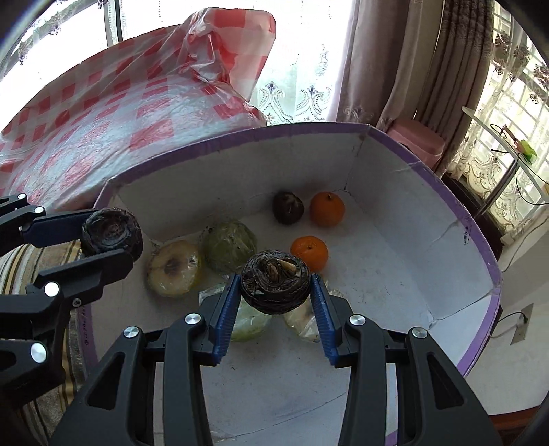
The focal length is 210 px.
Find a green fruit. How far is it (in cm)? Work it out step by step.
Location: (229, 243)
Endpoints: (208, 264), (246, 226)
Size in pixels = √((246 − 208)² + (264 − 226)²) = 54 px
True size ≈ 5.8 cm
Distance from the camera = focal length × true size ÷ size in pixels = 210 × 5.8 ÷ 54 = 22.6 cm
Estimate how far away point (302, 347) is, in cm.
18.4
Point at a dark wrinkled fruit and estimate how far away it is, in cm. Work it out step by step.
Location: (288, 208)
Endpoints: (272, 208), (304, 208)
Size in pixels = 304 − 272 = 32 px
True size ≈ 3.9 cm
Distance from the camera = focal length × true size ÷ size in pixels = 210 × 3.9 ÷ 32 = 25.6 cm
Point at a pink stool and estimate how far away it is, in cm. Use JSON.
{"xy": [420, 140], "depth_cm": 73.7}
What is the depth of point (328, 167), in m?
0.264
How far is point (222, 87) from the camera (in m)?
0.275
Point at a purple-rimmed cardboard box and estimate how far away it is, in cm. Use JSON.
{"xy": [410, 260], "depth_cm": 22.6}
